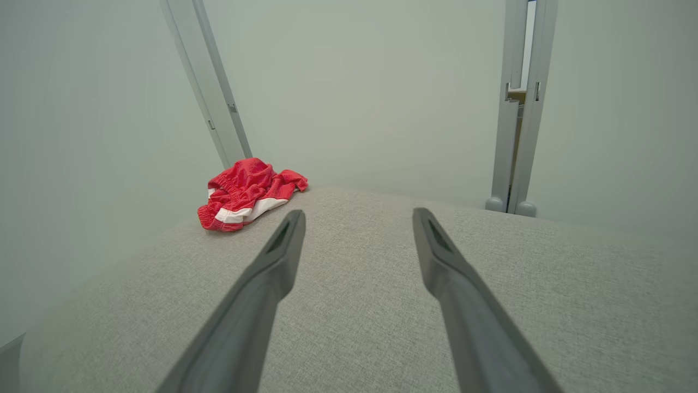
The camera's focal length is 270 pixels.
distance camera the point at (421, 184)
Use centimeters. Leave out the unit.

76.6

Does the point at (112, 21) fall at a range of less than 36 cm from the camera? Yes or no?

no

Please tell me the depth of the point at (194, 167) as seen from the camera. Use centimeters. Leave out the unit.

104.9

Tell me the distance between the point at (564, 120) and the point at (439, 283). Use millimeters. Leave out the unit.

613

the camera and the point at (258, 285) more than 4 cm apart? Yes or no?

yes

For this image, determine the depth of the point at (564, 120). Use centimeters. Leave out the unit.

51.8

